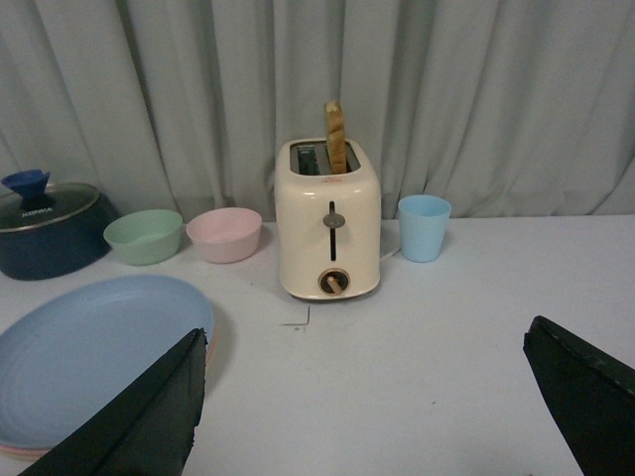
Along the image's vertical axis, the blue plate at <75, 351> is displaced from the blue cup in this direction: down.
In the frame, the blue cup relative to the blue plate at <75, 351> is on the right.
